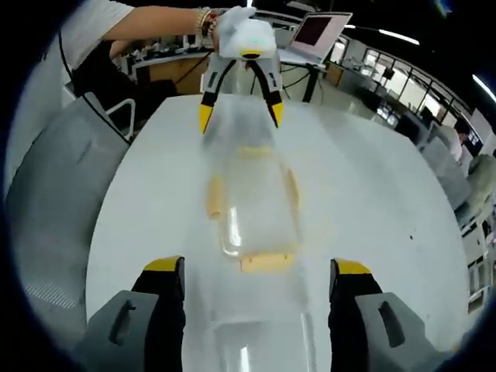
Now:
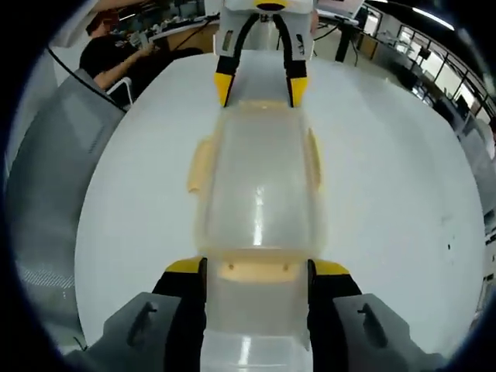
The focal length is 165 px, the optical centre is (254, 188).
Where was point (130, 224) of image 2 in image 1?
[158, 243]
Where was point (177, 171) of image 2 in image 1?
[196, 200]
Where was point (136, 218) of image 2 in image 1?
[164, 237]
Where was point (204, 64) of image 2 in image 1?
[196, 107]
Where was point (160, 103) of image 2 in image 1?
[165, 141]
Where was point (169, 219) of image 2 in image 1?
[196, 236]
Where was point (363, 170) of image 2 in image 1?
[329, 191]
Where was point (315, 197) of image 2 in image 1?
[297, 211]
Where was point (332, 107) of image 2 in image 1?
[303, 146]
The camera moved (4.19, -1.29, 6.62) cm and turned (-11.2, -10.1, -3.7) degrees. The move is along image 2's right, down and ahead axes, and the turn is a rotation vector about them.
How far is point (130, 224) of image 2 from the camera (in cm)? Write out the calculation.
Match in image 1: (158, 243)
Lens distortion: too large to triangulate
Estimated depth ≈ 13.6 cm
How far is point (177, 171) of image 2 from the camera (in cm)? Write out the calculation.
Match in image 1: (196, 200)
Lens distortion: too large to triangulate
Estimated depth ≈ 16.1 cm
